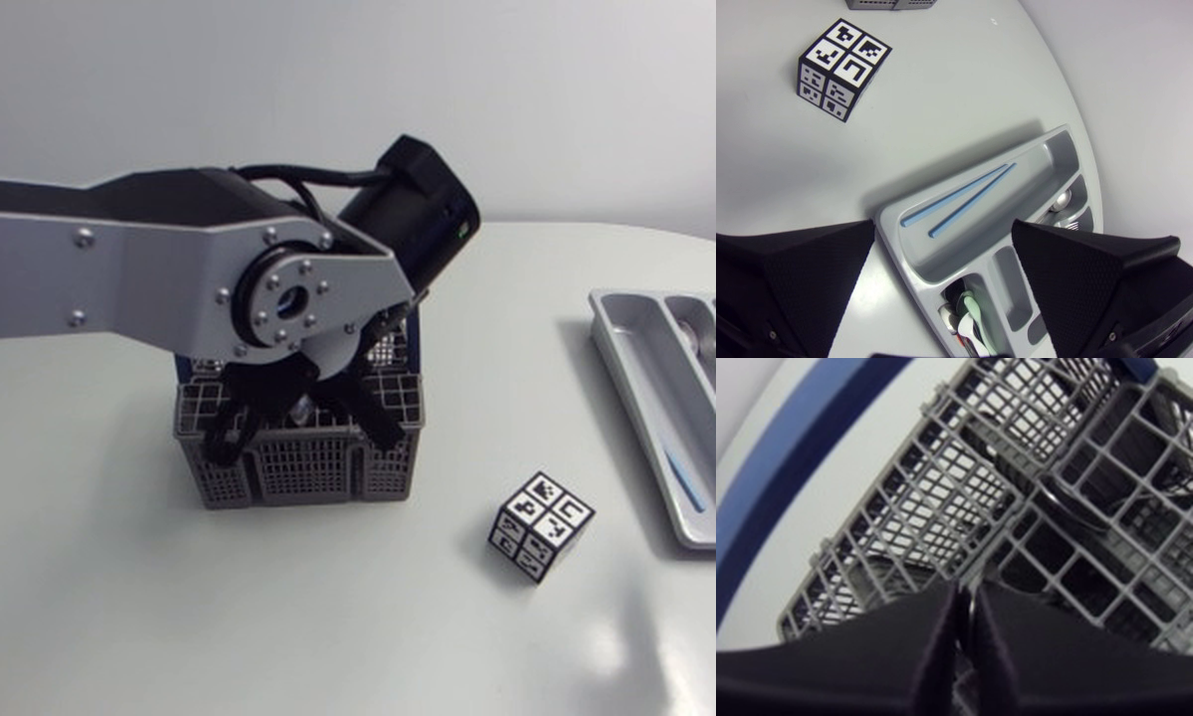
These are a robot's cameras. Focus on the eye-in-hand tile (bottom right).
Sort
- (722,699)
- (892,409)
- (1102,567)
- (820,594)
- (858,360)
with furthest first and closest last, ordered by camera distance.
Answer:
1. (892,409)
2. (820,594)
3. (1102,567)
4. (858,360)
5. (722,699)

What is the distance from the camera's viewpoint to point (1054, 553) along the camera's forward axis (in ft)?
0.52

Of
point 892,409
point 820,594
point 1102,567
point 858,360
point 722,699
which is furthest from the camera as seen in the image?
point 892,409

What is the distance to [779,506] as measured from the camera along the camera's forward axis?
91mm

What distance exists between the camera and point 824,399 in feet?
0.27

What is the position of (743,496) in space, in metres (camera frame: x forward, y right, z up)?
(0.090, -0.047, 0.008)

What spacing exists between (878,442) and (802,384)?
0.32 meters

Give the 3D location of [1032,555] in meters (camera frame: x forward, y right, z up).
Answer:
(0.156, 0.028, -0.007)

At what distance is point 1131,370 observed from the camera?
130 millimetres

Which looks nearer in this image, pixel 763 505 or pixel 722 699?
pixel 722 699

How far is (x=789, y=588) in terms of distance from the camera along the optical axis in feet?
1.45

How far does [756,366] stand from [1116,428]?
590 mm

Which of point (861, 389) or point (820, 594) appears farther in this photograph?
point (820, 594)

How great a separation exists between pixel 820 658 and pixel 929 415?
0.16 metres

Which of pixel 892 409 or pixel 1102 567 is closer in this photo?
pixel 1102 567

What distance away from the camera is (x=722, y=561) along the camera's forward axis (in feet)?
0.30

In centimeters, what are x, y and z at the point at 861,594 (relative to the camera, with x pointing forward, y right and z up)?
(20.7, -4.4, -2.8)

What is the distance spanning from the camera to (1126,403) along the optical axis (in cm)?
14.1

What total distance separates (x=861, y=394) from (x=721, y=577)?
0.05 metres

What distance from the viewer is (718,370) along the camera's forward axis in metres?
0.54

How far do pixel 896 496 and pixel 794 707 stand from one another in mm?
172

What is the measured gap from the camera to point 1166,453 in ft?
0.45

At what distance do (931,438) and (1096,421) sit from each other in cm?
8.6
